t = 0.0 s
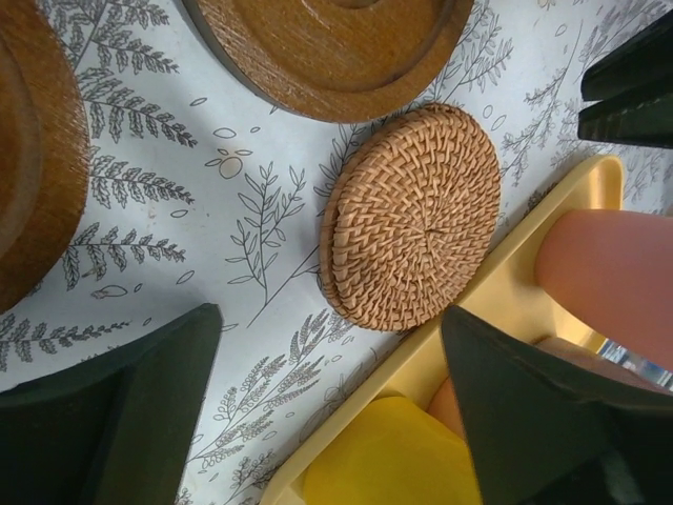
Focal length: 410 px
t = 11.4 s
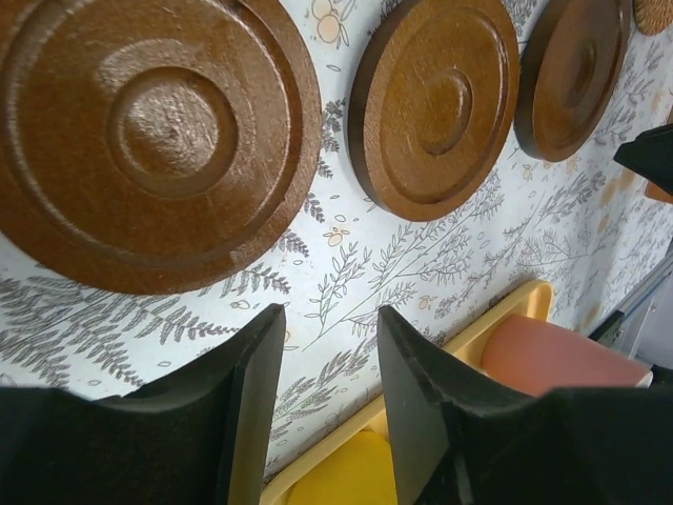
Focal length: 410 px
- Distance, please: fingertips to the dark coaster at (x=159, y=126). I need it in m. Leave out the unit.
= 0.08
